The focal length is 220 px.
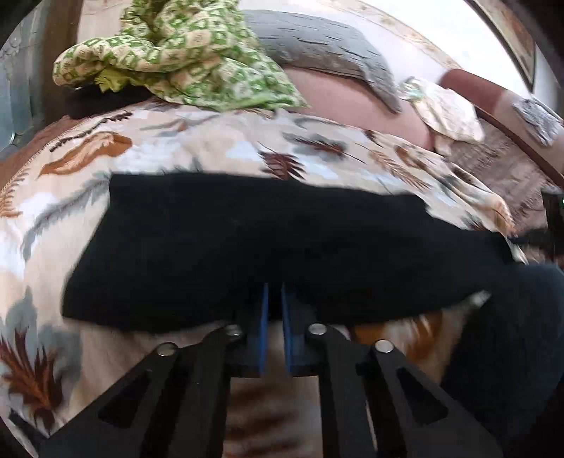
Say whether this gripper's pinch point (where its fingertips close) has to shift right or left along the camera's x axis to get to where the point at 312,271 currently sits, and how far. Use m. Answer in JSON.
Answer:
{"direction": "right", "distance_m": 0.027}

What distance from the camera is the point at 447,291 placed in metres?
0.14

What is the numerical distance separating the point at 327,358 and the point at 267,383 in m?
0.05

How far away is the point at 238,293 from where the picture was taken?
11.9 centimetres

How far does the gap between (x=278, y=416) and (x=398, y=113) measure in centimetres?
85.9

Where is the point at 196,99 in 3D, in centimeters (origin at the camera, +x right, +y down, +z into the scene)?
(-16.5, -29.2, 40.0)

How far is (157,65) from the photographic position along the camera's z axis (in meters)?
0.29

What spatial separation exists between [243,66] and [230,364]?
1.758ft

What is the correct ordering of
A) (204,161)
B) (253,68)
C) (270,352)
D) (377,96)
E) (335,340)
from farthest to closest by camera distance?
1. (377,96)
2. (253,68)
3. (204,161)
4. (270,352)
5. (335,340)

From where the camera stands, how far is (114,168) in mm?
188

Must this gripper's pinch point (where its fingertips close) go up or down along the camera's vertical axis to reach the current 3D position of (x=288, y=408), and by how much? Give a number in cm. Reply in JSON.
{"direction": "down", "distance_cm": 5.7}

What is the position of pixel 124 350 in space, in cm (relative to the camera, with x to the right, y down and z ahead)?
(-7.9, 6.5, 8.4)

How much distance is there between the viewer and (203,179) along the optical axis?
0.584 ft

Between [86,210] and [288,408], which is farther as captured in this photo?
[86,210]

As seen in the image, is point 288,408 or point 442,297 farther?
point 442,297

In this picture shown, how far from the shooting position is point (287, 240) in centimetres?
14.9

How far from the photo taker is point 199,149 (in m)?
0.21

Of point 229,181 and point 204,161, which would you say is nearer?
point 229,181

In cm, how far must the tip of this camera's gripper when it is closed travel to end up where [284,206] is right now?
6.9

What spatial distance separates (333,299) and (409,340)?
0.07 m

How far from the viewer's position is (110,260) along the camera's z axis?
0.353 ft

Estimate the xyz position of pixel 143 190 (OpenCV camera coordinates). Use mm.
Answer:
(-105, -33, 156)

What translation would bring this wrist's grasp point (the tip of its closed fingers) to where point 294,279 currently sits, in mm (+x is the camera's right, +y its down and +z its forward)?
(15, -5, 0)

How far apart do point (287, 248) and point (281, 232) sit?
0.046 ft

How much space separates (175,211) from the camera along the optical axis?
145 mm

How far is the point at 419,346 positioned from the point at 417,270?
0.07 m

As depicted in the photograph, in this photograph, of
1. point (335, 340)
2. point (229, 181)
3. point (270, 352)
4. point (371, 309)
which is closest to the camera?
point (335, 340)
